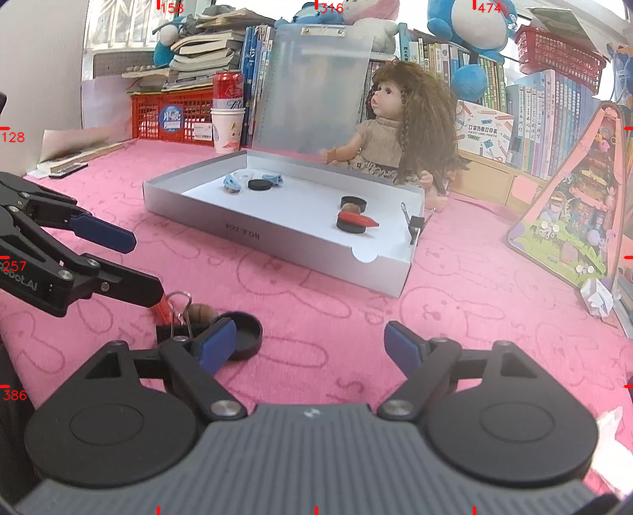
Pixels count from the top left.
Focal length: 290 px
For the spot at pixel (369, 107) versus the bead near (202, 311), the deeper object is the spot at pixel (369, 107).
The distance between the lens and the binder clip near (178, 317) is 18.0 cm.
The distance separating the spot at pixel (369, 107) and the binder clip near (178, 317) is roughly 46.1 cm.
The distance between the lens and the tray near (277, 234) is 24.6 cm.
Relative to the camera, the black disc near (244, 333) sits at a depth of 17.5 cm.
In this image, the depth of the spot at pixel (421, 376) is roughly 6.9 cm.
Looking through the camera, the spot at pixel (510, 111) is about 44.4 cm away.
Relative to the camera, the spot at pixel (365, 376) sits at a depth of 16.6 cm.
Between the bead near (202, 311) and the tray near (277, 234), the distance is 9.5 cm.
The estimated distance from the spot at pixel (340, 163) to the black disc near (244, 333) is 36.7 cm.
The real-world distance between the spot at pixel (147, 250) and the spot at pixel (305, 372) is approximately 19.0 cm.
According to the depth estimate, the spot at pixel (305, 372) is 16.5 cm from the camera.
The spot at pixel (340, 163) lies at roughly 47.2 cm from the camera.
